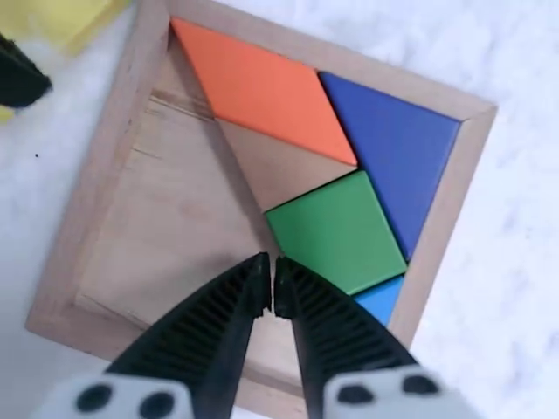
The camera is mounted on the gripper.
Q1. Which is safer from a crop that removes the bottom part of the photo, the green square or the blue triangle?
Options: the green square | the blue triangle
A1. the blue triangle

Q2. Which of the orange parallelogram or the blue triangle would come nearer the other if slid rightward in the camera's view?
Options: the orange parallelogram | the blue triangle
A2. the orange parallelogram

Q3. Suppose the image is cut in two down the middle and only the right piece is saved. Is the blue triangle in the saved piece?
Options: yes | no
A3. yes

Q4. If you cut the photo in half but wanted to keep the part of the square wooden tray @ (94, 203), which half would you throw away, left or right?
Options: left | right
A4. right

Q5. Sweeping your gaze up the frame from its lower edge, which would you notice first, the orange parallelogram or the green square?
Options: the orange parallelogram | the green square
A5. the green square

